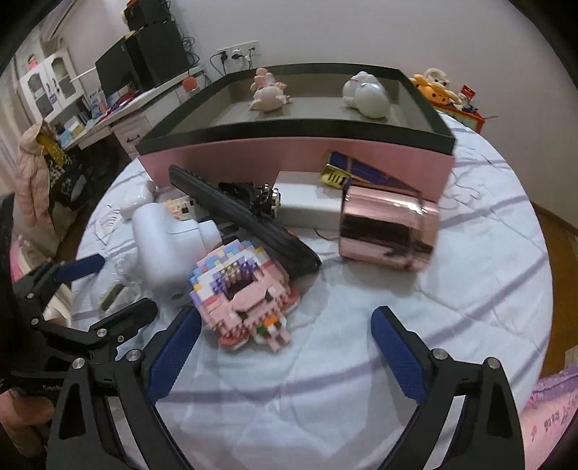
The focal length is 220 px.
Q1. Measure the straight-line distance from the pink tray at column 295, row 158 to the pink brick model at column 242, row 289.
A1. 100 millimetres or so.

Q2. How far away does the round table at column 470, row 307 sit from the point where this was shot?
A2. Its depth is about 99 millimetres.

Q3. how far is it the round table at column 470, row 307 to the spot at column 211, row 144
A3. Looks like 218 millimetres.

Q4. Estimate the distance between the camera and the pink tray at column 295, row 158.
A4. Approximately 153 millimetres.

Q5. I'd like to know which is nearer the camera: the rose-gold cylinder at column 387, row 227 or the white box at column 307, row 202.
A5. Closer: the rose-gold cylinder

Q6. What is the depth value of the pink brick model at column 242, row 289?
A6. About 111 millimetres from the camera.

Q7. What depth does the camera see the spot at column 211, row 144 at?
A7. About 158 millimetres from the camera.

Q8. How far is the spot at column 125, row 118 from me, looking through this camera?
A8. Roughly 717 millimetres from the viewpoint.

